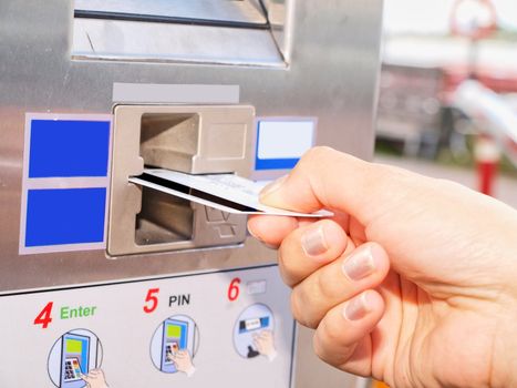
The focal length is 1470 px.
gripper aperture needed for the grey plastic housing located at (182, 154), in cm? Best guess: 7.7 cm.
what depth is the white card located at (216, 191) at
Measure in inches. Its depth is about 26.9 in.
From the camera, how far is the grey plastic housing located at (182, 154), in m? The depth is 0.738 m.
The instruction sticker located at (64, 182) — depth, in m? Roughly 0.682 m.
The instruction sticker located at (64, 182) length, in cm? Roughly 6.4 cm at its longest.
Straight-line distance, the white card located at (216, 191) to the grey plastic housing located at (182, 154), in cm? The distance is about 6.1 cm.
